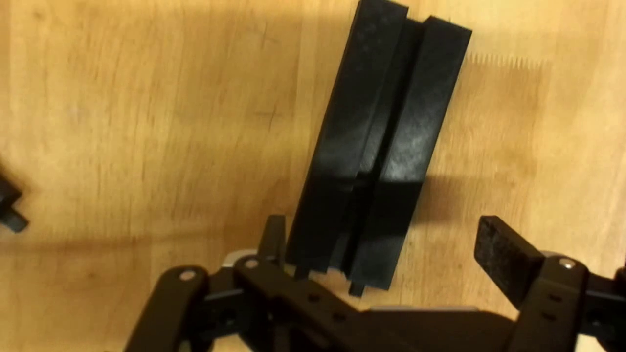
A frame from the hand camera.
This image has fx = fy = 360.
- What would you say the width of the black bar at (446, 37) is?
- 0.9 in
- Along its longest axis, how long is the black bar at (446, 37)?
- 5.9 in
- How far away from the viewer does the black bar at (446, 37) sit?
- 7.5 in
